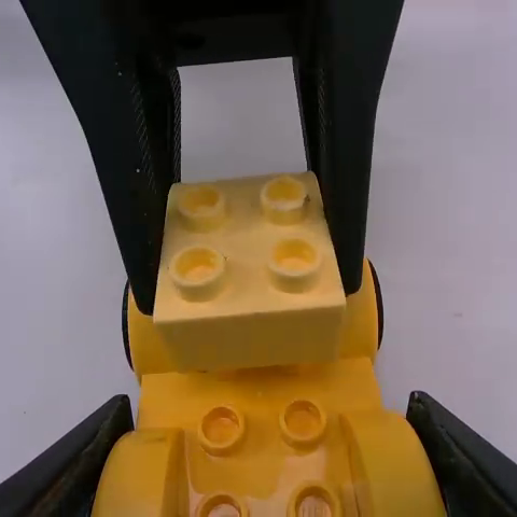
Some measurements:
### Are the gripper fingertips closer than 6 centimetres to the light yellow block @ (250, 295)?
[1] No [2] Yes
2

